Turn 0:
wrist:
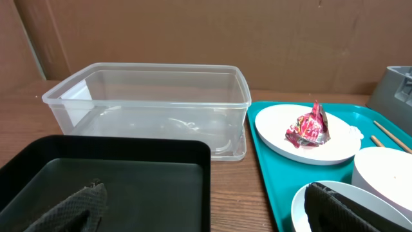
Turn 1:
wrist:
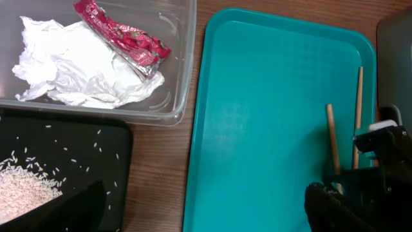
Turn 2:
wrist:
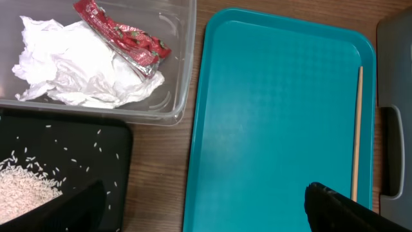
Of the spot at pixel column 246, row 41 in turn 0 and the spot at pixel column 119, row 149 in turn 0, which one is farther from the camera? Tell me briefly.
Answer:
The spot at pixel column 246, row 41 in turn 0 is farther.
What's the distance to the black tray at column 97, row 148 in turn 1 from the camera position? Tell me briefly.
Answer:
It's about 29.8 cm away.
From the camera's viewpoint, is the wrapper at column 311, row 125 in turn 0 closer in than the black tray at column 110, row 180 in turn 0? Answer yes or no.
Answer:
no
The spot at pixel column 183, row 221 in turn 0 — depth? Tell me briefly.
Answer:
Roughly 25.1 cm from the viewpoint.
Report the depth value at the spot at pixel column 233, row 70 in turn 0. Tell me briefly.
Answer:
I'd estimate 43.8 cm.
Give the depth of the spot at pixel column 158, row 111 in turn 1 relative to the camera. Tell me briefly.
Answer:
Close to 31.3 cm.
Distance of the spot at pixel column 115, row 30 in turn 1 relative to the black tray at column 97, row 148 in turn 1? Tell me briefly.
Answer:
Around 16.6 cm.
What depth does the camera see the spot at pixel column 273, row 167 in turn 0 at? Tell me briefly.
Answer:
Estimated at 33.6 cm.
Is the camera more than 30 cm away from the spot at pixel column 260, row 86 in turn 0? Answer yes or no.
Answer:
yes
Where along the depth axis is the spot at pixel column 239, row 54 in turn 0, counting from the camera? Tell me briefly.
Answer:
Close to 56.8 cm.
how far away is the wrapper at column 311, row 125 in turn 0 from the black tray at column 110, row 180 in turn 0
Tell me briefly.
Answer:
Estimated: 33.6 cm.
